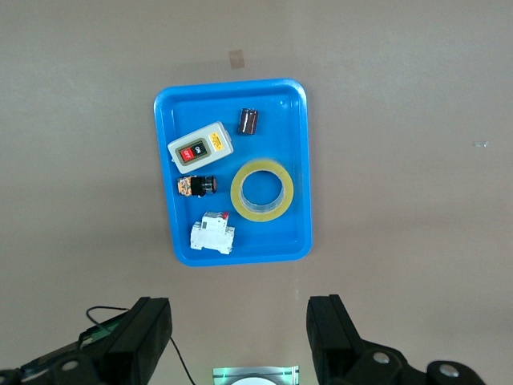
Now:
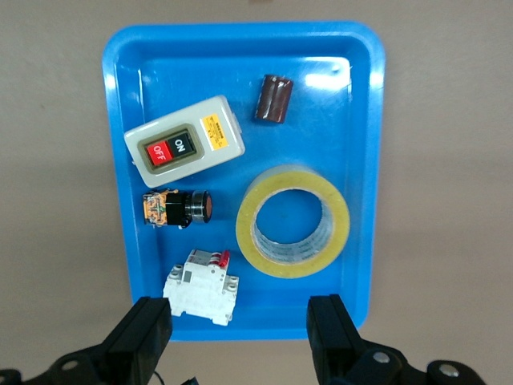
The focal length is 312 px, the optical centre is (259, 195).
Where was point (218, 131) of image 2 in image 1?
[218, 140]
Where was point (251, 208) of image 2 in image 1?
[238, 182]
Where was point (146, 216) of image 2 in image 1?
[179, 191]
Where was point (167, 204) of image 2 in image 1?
[191, 183]
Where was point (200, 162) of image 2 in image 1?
[209, 158]
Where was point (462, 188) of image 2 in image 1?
[364, 166]
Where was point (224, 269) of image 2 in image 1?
[225, 220]
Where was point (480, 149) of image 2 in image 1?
[371, 143]
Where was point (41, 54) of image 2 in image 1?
[117, 103]
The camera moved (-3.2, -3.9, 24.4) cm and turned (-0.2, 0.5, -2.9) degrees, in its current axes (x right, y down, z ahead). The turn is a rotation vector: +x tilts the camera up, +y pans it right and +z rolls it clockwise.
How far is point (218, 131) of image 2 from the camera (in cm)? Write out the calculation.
Same point in image 1: (218, 140)
Lens distortion: small
Corrected for the turn = (218, 140) rotated by (0.2, -0.5, 2.9) degrees = (218, 137)
Shift in y = 137 − 131 = 6 px, too small to triangulate
Depth by eye ≈ 28.0 cm
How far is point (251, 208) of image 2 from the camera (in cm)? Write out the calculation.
Same point in image 1: (238, 182)
Lens distortion: small
Corrected for the turn = (238, 182) rotated by (0.2, -0.5, 2.9) degrees = (236, 180)
Shift in y = 180 − 208 = -28 px
Pixels from centre = 180 − 195 = -15 px
Depth = (focal length × move down − pixels from centre × move ahead) / shift = (312 × (-3.9) − (-15) × 24.4) / (-28) = (-1216.8 − (-366)) / (-28) = -850.8 / (-28) = 30.4 cm
